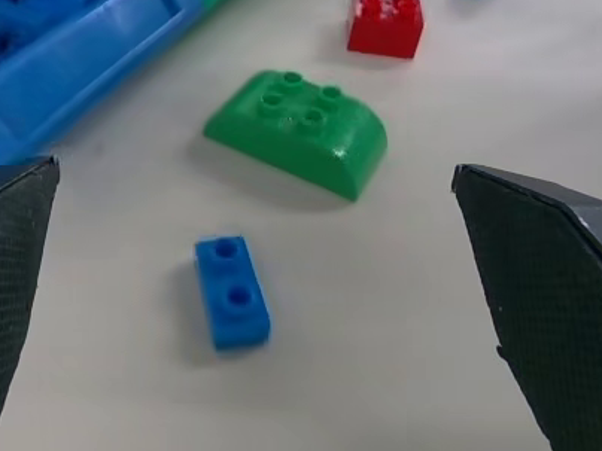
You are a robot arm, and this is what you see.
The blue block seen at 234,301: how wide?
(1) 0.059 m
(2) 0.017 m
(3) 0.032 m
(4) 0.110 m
(2) 0.017 m
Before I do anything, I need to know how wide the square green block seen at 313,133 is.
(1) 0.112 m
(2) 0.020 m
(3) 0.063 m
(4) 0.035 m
(4) 0.035 m
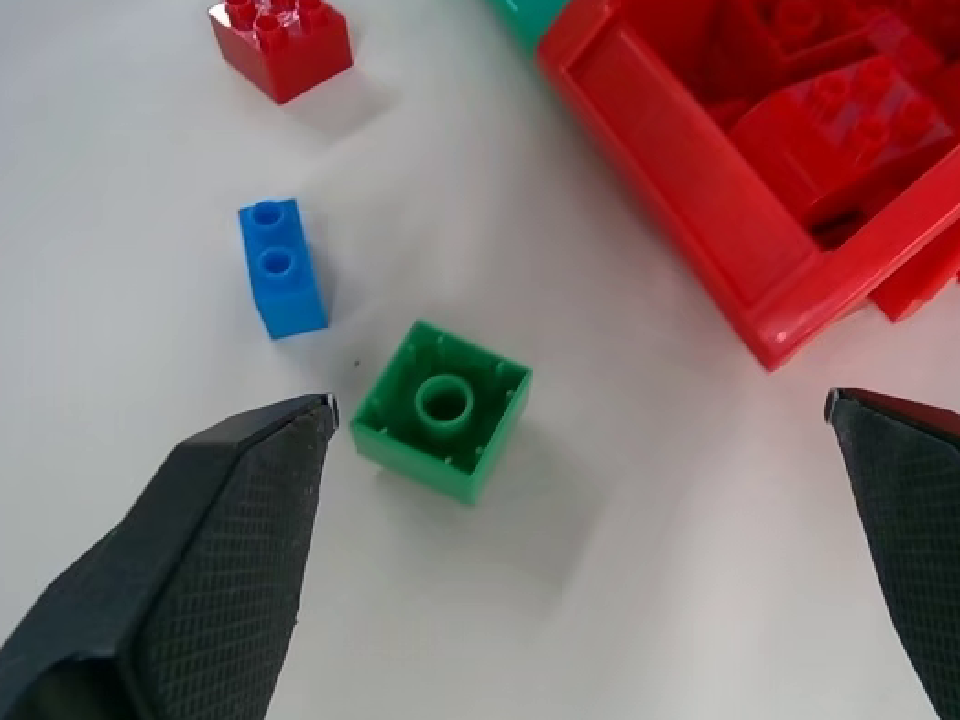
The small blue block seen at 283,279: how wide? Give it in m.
0.015 m.
